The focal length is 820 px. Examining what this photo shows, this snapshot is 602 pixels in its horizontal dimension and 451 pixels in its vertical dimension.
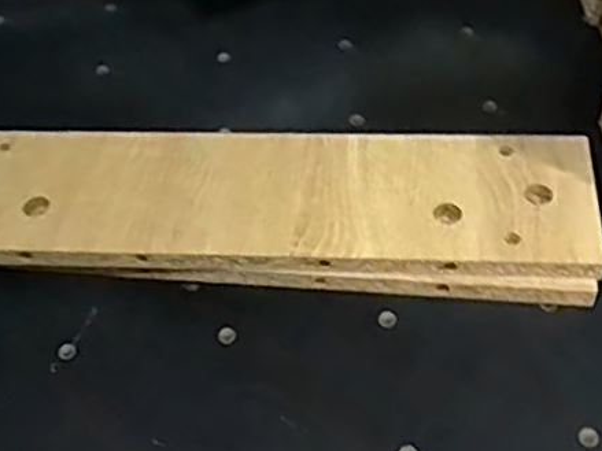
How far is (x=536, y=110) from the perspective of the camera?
2.105ft

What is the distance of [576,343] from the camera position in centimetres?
39.9

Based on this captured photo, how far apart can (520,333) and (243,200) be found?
0.158 meters

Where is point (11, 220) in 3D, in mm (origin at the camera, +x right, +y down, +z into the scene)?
(-155, -2, 444)

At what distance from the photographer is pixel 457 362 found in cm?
39.6

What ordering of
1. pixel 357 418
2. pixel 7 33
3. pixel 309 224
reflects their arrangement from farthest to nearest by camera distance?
pixel 7 33
pixel 309 224
pixel 357 418

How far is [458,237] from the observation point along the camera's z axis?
0.415 m

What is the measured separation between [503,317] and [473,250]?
0.125ft

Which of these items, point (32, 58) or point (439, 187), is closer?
point (439, 187)

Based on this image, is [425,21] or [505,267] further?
[425,21]

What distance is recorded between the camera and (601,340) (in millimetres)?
398

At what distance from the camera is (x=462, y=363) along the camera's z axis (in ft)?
1.296

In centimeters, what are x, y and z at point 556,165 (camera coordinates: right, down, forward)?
(13.6, -3.2, 43.9)

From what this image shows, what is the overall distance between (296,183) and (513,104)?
0.265 m

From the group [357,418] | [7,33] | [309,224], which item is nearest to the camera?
[357,418]

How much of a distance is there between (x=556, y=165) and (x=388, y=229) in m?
0.099

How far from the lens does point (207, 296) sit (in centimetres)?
43.6

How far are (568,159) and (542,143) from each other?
1.7cm

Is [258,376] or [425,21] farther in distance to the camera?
[425,21]

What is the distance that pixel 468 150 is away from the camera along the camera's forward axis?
1.480 feet

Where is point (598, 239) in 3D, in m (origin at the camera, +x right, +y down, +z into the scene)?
(0.148, 0.007, 0.407)

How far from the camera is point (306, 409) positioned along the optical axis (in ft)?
1.257

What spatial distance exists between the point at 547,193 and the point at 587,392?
0.106 m
